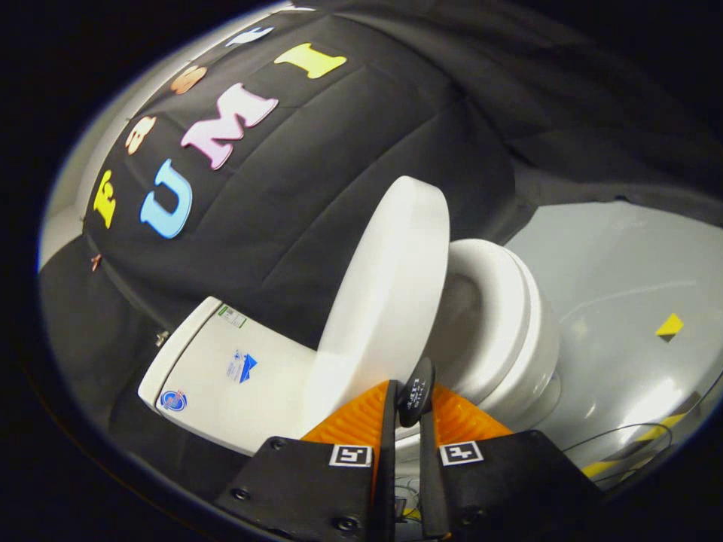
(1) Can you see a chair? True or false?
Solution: False.
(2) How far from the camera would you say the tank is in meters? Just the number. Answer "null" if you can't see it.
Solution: 0.348
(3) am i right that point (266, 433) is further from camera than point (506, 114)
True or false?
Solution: False.
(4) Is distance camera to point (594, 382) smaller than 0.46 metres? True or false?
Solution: True.
